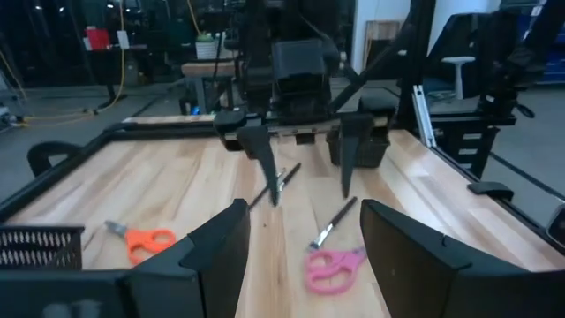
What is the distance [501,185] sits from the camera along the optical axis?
0.451m

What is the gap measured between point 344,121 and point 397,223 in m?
0.206

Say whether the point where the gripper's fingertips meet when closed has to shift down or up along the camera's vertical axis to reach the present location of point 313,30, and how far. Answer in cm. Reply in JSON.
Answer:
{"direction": "up", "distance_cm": 14.8}

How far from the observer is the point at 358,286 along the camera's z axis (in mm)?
299

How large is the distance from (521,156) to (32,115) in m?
5.147

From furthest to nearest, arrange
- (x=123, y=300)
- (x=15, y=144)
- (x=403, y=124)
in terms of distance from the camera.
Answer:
1. (x=15, y=144)
2. (x=403, y=124)
3. (x=123, y=300)

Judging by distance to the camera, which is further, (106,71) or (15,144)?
(106,71)

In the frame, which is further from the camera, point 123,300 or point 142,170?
point 142,170

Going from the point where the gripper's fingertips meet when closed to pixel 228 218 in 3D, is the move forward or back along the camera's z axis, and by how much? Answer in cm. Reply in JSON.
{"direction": "back", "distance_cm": 2.4}

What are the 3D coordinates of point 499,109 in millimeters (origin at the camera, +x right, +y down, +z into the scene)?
(531, -128, 698)

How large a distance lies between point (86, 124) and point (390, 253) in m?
4.007

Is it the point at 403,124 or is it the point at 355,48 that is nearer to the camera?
the point at 403,124

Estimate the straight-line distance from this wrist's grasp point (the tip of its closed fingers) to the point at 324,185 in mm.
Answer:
378

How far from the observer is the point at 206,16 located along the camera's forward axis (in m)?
3.380

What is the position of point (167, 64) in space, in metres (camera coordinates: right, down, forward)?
(-1.732, -1.432, 4.211)

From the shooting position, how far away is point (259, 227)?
1.277 ft

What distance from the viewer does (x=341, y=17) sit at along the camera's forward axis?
0.954 ft

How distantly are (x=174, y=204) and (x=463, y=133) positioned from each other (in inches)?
27.02

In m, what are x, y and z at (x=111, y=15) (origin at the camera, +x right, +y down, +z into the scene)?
(-2.144, -1.816, 3.512)

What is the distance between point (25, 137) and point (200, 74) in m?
2.527

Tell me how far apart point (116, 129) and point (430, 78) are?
8.663 ft

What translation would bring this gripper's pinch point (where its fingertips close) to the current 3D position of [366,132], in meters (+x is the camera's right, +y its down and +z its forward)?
(0.071, -0.047, 0.171)

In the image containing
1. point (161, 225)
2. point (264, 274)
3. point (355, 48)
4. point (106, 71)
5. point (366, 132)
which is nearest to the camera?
point (366, 132)

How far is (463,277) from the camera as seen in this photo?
55 millimetres

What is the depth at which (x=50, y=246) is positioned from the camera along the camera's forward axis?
0.320m

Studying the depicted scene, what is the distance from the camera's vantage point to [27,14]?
3.776 m

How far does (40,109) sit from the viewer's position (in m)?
3.613
